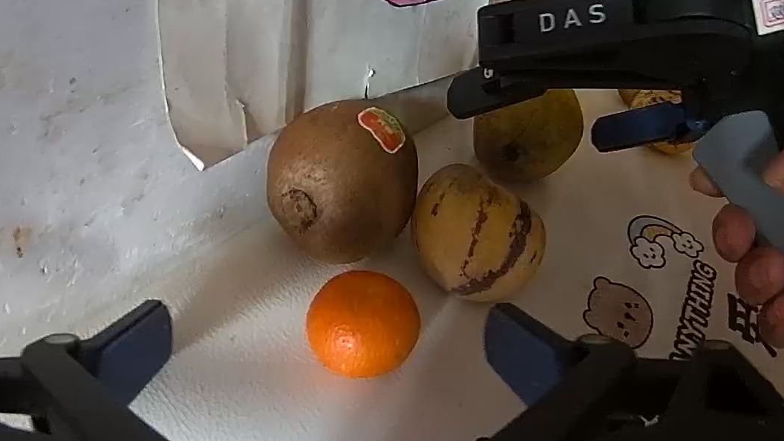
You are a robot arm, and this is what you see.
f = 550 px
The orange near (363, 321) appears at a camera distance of 0.153 meters.
